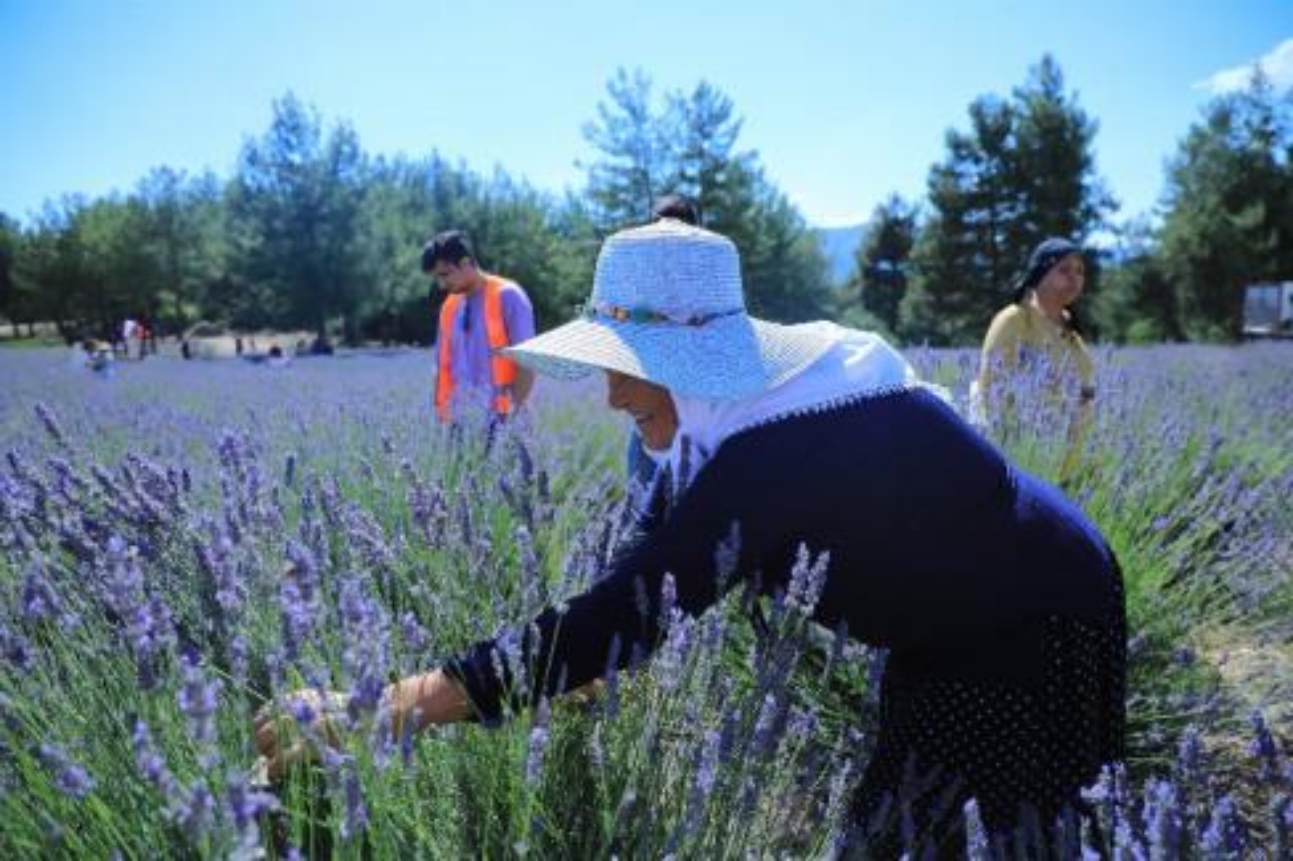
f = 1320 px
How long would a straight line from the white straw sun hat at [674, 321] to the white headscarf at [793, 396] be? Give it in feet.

Roughly 0.6 ft.

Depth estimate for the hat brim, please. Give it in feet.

Roughly 5.6 ft.

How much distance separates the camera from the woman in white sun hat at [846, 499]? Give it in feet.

Roughly 5.4 ft.

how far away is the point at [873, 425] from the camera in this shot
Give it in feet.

Roughly 5.5 ft.

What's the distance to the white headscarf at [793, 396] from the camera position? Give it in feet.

Roughly 5.5 ft.

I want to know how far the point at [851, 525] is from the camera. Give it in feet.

Roughly 5.4 ft.

